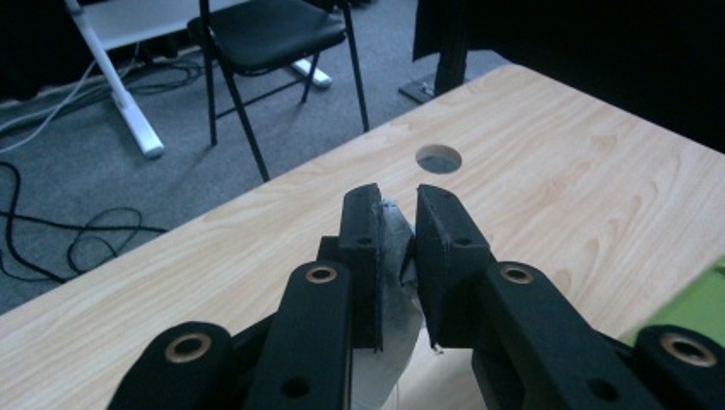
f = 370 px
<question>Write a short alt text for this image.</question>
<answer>A black robot gripper pinches a thin, pale, crumpled item over a light wood-look table.</answer>
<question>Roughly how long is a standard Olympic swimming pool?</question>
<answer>A standard Olympic swimming pool is 50 metres long.</answer>
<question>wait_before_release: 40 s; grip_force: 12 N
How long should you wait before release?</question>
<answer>40 seconds</answer>
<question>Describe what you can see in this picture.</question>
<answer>Your black gripper is holding a crumpled pale item above a light wood-look table with a round hole in it, with a black chair, a white-legged desk and loose cables on the grey carpet beyond.</answer>
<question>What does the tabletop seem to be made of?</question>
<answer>It seems to be made of wood or a wood-effect laminate.</answer>
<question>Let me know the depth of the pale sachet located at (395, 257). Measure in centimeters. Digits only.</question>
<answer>10.4</answer>
